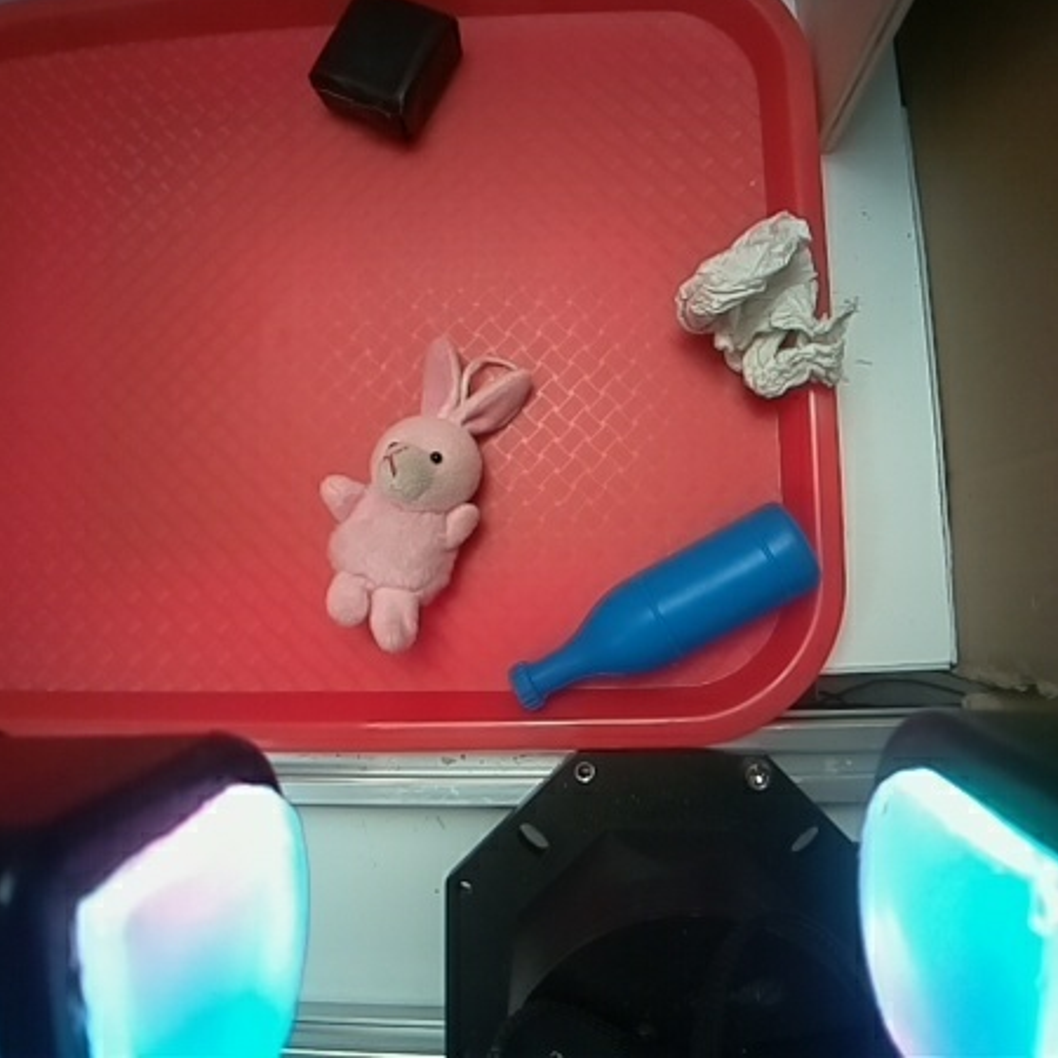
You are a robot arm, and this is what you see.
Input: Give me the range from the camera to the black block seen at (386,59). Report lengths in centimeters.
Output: 26.9
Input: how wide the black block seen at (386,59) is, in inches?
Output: 1.7
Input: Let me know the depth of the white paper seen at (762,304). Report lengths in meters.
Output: 0.248
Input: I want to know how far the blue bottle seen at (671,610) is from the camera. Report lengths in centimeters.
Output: 24.0
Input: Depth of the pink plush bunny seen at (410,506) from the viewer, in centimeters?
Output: 24.4
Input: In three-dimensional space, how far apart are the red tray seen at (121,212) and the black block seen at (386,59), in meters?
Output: 0.118
